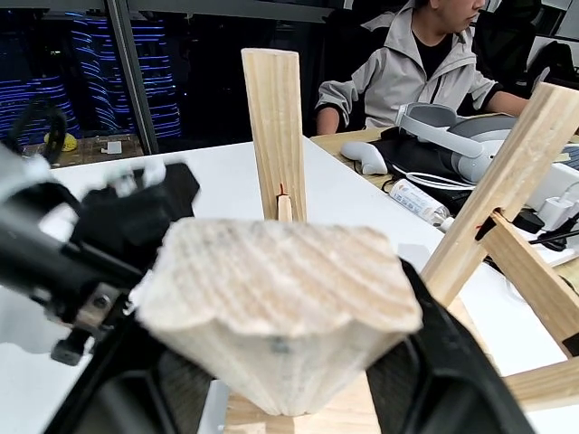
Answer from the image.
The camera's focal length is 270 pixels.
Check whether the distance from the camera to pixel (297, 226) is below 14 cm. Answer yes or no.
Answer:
yes
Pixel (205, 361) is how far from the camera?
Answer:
6.3 cm
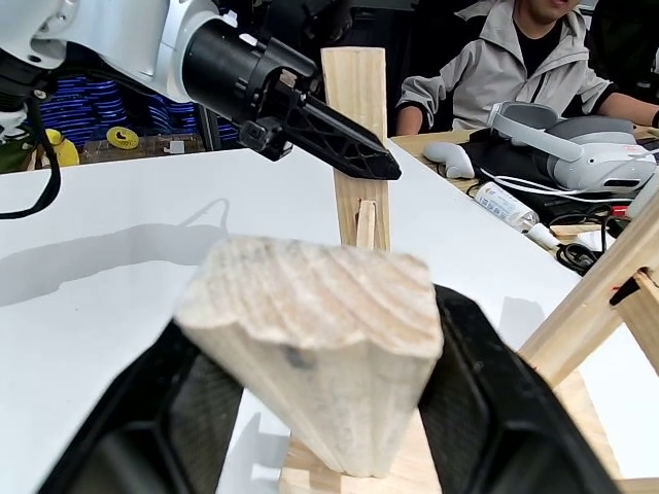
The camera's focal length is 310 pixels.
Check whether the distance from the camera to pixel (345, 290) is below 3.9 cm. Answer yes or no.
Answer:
no
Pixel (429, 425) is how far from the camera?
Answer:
7.2 cm
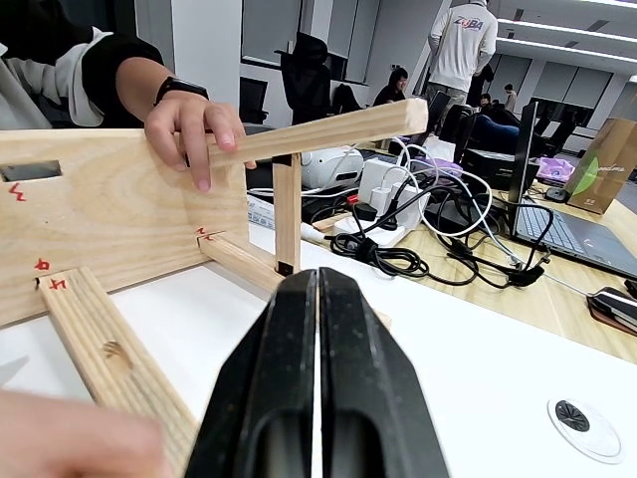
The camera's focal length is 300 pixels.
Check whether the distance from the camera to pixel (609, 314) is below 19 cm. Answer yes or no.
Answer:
no
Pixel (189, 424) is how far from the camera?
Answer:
16.9 cm
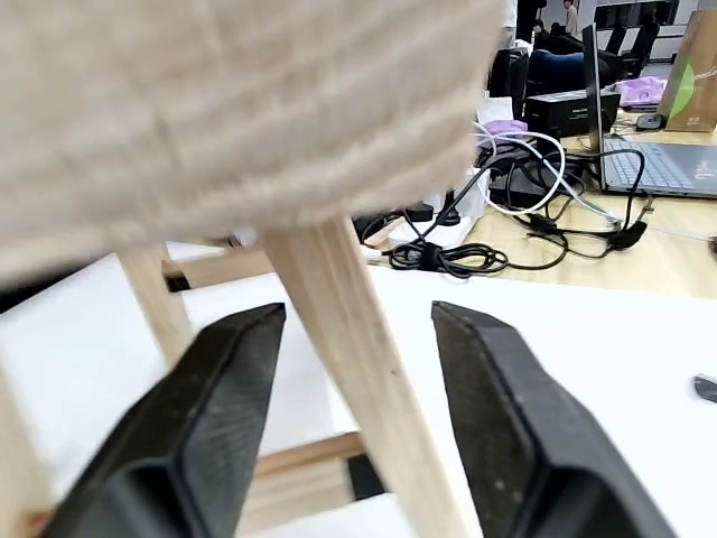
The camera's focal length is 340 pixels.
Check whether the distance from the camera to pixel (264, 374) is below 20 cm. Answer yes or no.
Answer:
yes
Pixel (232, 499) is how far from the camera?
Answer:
6.7 cm
